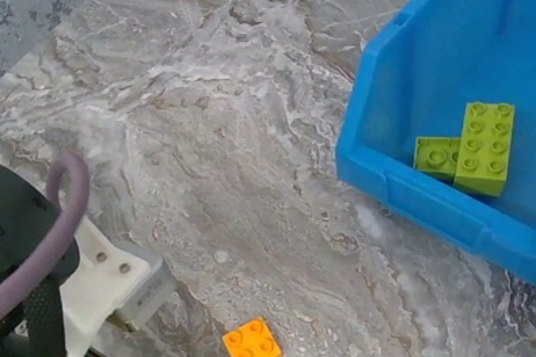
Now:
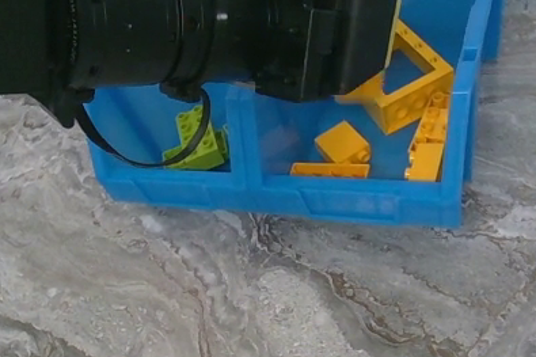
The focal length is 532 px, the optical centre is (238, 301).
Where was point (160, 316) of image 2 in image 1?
[354, 355]
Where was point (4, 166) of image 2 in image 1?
[195, 58]
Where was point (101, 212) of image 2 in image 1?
[306, 176]
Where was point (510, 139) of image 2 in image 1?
out of view
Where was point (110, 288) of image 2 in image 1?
[297, 286]
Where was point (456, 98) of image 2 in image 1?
out of view
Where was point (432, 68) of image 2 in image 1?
out of view
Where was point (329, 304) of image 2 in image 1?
out of view
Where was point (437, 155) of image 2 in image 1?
out of view
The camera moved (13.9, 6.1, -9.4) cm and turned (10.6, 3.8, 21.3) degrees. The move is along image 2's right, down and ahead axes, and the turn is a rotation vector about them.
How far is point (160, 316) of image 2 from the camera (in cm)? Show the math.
Same point in image 1: (354, 355)
Lens distortion: small
Without the rotation = (354, 355) rotated by (-10.6, -3.8, -21.3) degrees = (351, 413)
Disparity in x = 351 − 160 = 191 px
Pixels from centre = 351 − 238 = 113 px
Depth = (focal length × move right − pixels from centre × move ahead) ÷ disparity = (532 × 13.9 − 113 × (-9.4)) ÷ 191 = (7394.8 − (-1062.2)) ÷ 191 = 8457 ÷ 191 = 44.3 cm
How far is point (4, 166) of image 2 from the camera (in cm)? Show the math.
Same point in image 1: (195, 58)
Lens distortion: small
Without the rotation = (195, 58) rotated by (-10.6, -3.8, -21.3) degrees = (99, 201)
Disparity in x = 99 − 4 = 95 px
Pixels from centre = 99 − 238 = -139 px
Depth = (focal length × move right − pixels from centre × move ahead) ÷ disparity = (532 × 13.9 − (-139) × (-9.4)) ÷ 95 = (7394.8 − 1306.6) ÷ 95 = 6088.2 ÷ 95 = 64.1 cm
